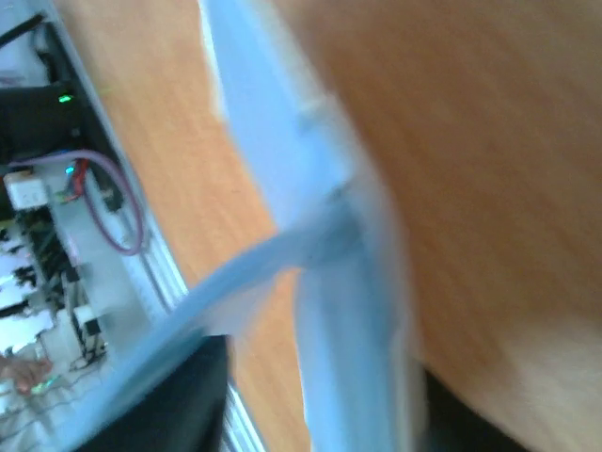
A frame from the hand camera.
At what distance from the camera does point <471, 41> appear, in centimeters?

8.5 centimeters

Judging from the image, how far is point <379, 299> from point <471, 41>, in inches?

3.0 inches

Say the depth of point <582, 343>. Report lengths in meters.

0.086 meters

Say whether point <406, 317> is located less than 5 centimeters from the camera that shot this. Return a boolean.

false

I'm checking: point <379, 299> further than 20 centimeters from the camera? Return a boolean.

false

